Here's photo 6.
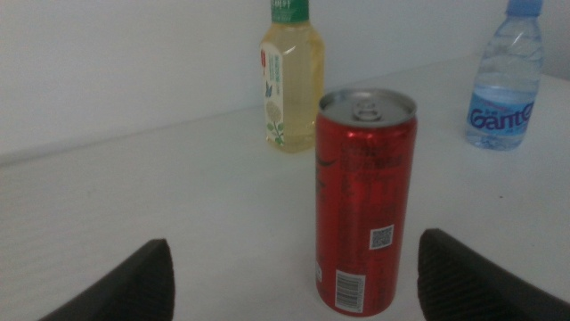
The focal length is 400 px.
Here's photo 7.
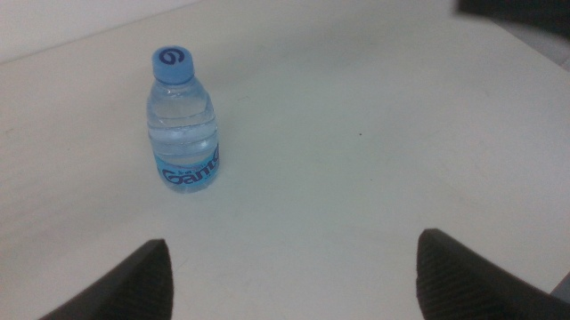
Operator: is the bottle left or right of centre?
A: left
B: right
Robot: A
